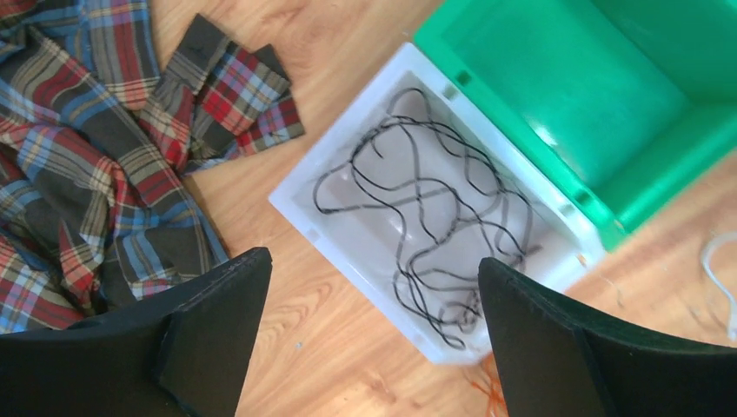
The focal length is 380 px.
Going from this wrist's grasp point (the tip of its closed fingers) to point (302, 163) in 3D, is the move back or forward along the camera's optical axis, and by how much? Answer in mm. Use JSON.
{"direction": "forward", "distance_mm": 67}

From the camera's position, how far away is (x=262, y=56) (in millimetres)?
281

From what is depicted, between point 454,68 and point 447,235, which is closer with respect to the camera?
point 454,68

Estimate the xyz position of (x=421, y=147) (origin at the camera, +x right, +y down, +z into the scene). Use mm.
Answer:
(35, -48, 278)

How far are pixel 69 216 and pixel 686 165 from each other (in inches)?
17.02

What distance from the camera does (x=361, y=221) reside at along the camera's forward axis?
29.2 centimetres

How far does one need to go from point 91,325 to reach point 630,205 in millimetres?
262

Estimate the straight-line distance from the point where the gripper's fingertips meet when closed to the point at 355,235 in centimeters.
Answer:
14.4

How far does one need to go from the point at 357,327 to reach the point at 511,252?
138 mm

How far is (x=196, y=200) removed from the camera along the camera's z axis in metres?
0.316

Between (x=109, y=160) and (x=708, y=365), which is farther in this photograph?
(x=109, y=160)

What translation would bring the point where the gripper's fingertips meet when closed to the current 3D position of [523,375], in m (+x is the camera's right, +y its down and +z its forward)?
(0.041, 0.026, -0.048)

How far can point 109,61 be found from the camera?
293mm

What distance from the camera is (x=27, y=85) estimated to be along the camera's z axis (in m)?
0.296

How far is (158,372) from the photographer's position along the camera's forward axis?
0.074 metres

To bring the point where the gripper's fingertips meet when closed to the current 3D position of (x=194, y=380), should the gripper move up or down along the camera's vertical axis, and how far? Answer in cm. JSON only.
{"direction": "down", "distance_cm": 2.2}

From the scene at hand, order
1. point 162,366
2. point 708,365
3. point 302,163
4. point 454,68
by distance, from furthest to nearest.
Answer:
point 302,163 > point 454,68 > point 162,366 > point 708,365

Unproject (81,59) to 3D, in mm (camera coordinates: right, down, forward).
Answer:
(-235, -122, 296)

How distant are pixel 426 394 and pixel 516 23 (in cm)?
29.4

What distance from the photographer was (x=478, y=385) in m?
0.306

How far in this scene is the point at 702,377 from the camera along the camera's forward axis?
48 millimetres

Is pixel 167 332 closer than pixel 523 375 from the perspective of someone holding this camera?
Yes

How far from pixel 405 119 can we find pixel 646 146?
16.7 centimetres

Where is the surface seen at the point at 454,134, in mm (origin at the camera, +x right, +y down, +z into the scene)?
(57, -56, 271)

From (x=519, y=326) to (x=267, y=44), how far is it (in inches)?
10.46

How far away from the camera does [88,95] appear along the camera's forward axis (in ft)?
0.962

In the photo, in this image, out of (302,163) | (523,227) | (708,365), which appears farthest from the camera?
(523,227)
